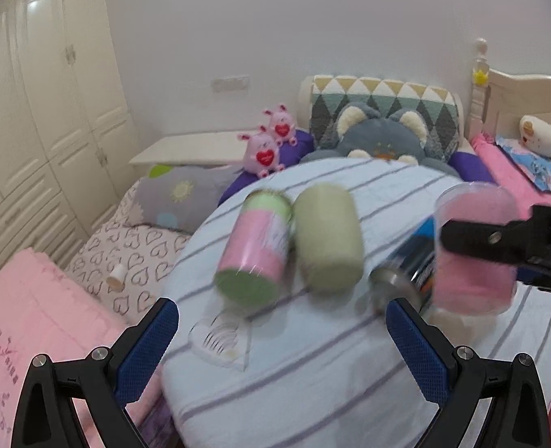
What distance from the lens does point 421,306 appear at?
0.624 ft

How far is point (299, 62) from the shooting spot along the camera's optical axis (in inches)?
41.60

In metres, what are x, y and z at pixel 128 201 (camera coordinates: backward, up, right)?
(-1.241, 0.128, -0.833)

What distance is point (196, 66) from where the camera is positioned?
4.023 ft

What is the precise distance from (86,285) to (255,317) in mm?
1029

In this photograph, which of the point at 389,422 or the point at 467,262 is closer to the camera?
the point at 467,262

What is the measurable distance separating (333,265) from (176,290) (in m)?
0.185

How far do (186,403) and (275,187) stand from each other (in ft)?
1.151

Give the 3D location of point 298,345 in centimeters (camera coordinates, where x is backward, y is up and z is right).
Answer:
(-21.5, -11.4, 2.1)

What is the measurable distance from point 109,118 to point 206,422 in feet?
6.436

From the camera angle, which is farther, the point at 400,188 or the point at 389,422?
the point at 400,188

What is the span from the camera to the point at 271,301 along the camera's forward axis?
0.238 metres

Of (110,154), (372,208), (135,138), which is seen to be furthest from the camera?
(135,138)

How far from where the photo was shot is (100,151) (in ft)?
4.681

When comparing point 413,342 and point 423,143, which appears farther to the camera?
point 423,143

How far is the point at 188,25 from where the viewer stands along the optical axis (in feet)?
3.453

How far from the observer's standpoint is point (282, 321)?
238 mm

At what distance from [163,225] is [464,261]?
1152mm

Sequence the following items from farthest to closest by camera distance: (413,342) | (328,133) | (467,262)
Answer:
(328,133) > (467,262) > (413,342)

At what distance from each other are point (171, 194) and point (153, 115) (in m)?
0.931

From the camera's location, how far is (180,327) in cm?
24.0

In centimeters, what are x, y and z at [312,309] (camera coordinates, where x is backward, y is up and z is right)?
(-24.5, -8.7, 3.8)

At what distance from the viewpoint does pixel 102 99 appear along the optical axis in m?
1.321
